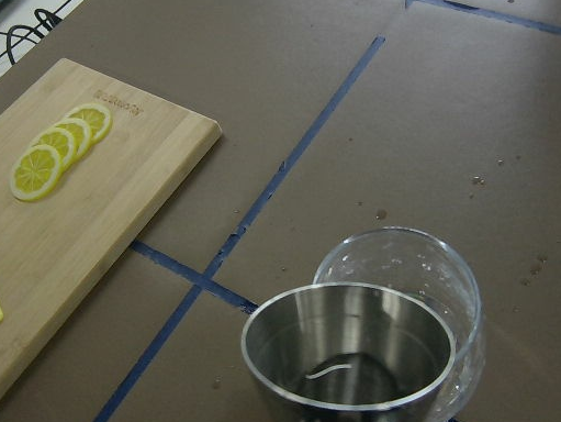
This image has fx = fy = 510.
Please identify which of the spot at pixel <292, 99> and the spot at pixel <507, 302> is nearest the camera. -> spot at pixel <507, 302>
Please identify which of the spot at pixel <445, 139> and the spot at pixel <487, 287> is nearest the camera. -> spot at pixel <487, 287>
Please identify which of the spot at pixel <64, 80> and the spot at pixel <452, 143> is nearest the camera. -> spot at pixel <452, 143>
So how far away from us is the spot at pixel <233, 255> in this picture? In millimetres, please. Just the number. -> 440
